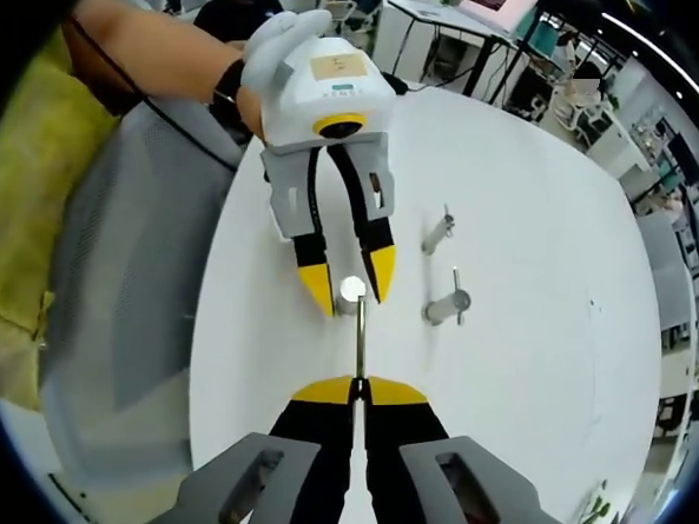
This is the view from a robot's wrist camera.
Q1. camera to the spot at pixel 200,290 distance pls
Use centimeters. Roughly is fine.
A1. 23 cm

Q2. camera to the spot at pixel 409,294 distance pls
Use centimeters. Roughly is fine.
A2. 25 cm

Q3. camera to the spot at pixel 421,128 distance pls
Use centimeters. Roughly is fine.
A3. 36 cm

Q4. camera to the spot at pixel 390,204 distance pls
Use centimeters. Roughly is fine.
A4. 17 cm

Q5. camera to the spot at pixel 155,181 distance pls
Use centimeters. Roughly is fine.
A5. 20 cm

